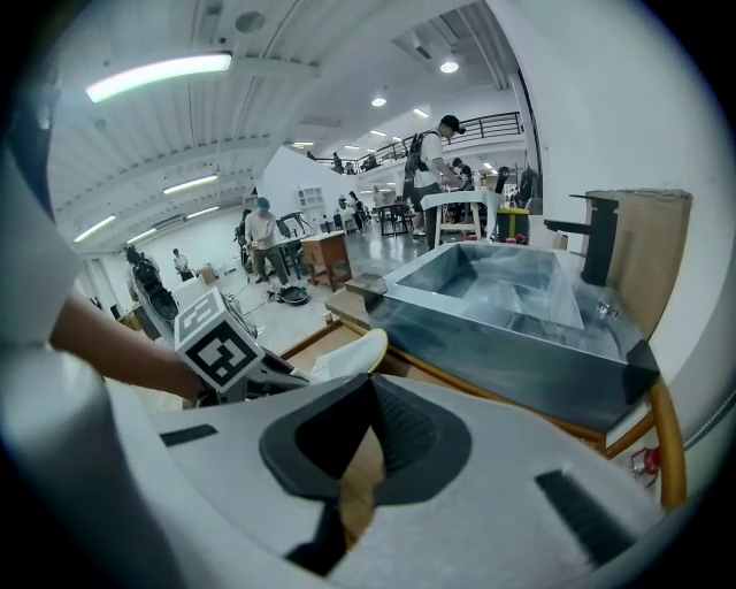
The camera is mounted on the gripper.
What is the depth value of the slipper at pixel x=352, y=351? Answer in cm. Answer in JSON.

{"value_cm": 33.3}

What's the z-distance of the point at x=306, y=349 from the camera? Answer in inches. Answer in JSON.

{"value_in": 16.9}

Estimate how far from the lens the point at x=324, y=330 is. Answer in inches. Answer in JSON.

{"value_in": 18.9}

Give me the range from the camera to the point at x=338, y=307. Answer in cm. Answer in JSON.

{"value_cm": 181.2}

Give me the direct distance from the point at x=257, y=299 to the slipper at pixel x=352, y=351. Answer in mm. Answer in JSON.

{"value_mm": 3071}

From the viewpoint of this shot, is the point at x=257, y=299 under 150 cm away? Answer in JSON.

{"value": false}

